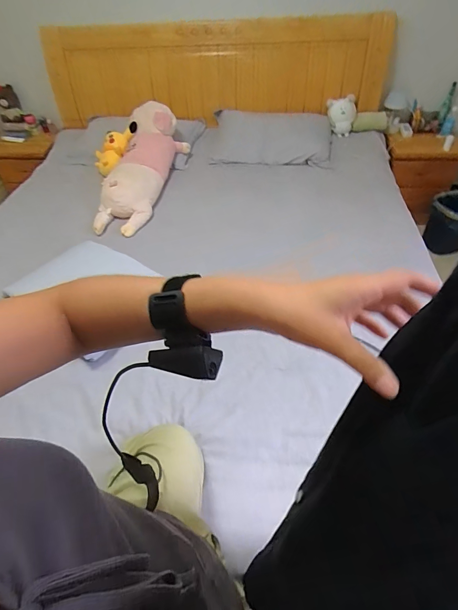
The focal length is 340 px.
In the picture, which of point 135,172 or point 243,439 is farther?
point 135,172

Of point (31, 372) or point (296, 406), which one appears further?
point (296, 406)

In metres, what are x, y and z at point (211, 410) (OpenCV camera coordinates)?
(-0.047, 0.287, 0.937)

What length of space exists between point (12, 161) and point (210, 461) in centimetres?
219.1

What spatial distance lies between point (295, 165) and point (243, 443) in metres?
1.489

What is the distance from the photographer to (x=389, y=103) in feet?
6.769

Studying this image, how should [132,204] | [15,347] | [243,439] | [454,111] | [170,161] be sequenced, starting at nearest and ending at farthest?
[15,347], [243,439], [132,204], [170,161], [454,111]

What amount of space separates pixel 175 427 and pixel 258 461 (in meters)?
0.219

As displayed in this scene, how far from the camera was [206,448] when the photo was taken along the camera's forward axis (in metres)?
0.865

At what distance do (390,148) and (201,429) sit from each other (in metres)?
1.865

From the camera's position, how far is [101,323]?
1.081ft

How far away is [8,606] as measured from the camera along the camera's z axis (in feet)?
0.510

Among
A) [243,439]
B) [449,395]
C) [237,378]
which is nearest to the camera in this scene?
[449,395]

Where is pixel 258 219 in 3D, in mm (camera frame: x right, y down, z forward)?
(165, -479, 1917)

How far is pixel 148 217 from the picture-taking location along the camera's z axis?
58.50 inches

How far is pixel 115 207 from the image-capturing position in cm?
146.7

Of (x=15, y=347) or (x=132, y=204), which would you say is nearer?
(x=15, y=347)

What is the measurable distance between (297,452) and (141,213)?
3.684 ft

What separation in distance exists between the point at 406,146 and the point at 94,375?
6.495ft

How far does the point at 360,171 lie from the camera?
1.756 metres

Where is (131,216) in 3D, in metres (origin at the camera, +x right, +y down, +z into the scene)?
(-0.419, -0.381, 1.472)

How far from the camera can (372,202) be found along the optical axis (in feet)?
5.522

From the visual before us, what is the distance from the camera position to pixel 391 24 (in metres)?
1.795
